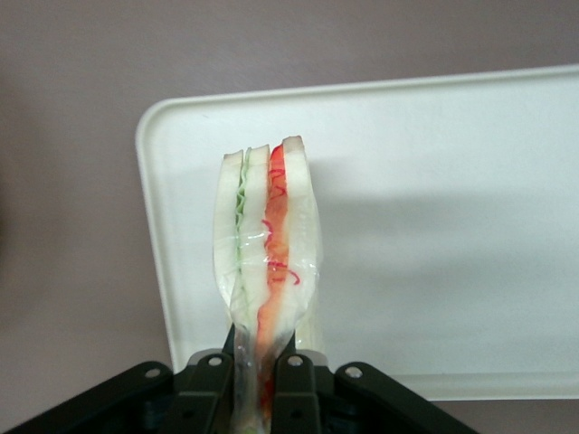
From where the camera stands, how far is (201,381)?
0.106 m

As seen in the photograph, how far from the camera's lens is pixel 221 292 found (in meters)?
0.142

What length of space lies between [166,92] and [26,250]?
0.635 feet

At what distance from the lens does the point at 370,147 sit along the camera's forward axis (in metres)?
0.271

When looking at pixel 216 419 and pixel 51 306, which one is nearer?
pixel 216 419

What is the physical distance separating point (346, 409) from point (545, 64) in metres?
0.277

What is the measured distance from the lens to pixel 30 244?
31.1 cm

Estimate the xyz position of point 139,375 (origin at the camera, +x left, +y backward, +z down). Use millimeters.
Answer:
(47, -107, 47)

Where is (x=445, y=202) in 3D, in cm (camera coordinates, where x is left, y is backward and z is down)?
(-12.1, -27.7, -1.5)

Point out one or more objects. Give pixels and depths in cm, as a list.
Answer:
- tray (453, 227): 28.1 cm

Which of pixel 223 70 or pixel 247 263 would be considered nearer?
pixel 247 263

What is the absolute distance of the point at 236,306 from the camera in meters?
0.136

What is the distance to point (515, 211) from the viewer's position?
27.4cm

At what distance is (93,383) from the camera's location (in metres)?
0.341

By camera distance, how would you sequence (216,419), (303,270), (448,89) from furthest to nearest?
(448,89) > (303,270) > (216,419)

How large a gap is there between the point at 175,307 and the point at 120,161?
0.442 ft

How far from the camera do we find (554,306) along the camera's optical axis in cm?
28.9

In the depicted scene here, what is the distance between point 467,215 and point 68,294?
355 mm
